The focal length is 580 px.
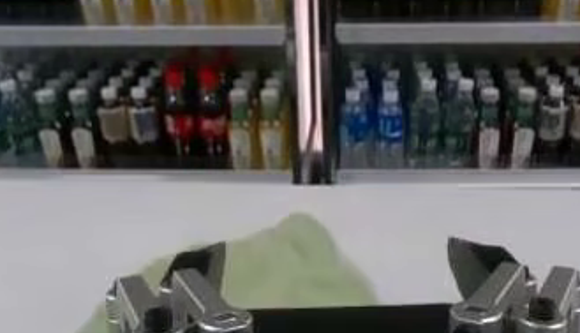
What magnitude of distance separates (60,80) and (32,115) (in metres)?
0.110

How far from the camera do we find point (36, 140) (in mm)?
1376

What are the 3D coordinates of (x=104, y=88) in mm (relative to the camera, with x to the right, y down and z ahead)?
(-405, -172, 1329)

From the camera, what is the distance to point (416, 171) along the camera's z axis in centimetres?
125.1

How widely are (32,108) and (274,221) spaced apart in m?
1.113

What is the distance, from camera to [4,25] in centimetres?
123.6

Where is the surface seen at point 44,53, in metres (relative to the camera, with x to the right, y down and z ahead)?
(-0.601, -0.280, 1.498)

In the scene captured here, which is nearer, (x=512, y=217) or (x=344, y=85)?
(x=512, y=217)

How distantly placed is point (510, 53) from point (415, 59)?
9.52 inches

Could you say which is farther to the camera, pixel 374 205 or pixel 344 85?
pixel 344 85

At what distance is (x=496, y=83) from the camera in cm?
128.7

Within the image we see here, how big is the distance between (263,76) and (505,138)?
0.575 metres

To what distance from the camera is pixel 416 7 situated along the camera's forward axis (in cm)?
116.7

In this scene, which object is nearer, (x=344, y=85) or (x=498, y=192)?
(x=498, y=192)

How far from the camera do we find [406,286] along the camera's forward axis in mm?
335

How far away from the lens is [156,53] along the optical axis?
1473 millimetres

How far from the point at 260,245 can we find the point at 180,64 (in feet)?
3.432

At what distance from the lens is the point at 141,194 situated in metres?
0.440

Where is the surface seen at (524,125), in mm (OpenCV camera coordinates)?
(504, -87, 1191)

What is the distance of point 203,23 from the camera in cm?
121.8

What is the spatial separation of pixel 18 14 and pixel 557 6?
1109mm
